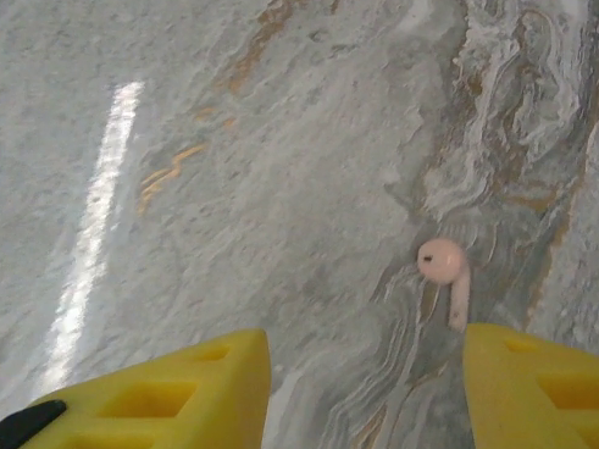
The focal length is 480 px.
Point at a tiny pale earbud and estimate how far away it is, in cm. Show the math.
Position in the image: (442, 261)
Endpoints: (431, 240), (468, 309)
Span in pixels = sqrt((468 - 431)^2 + (309 - 240)^2) = 78 px
Real span ≈ 2.8 cm
Depth = focal length * real span / span in pixels = 480 * 2.8 / 78 = 17.2 cm
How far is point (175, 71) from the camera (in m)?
0.18
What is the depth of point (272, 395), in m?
0.16
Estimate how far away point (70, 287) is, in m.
0.17
